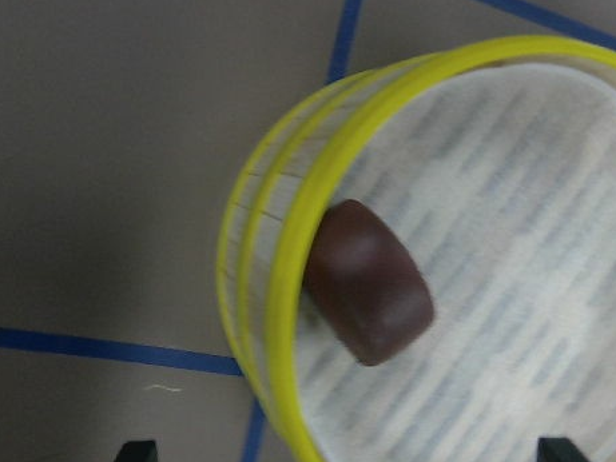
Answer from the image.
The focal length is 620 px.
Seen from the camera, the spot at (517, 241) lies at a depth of 33.1 cm.
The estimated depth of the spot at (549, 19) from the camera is 38.6 cm.
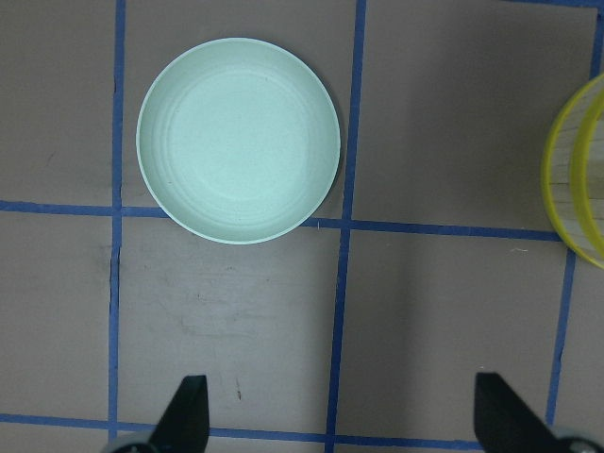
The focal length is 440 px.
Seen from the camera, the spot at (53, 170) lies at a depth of 45.8 cm.
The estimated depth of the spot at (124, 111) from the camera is 45.1 cm.
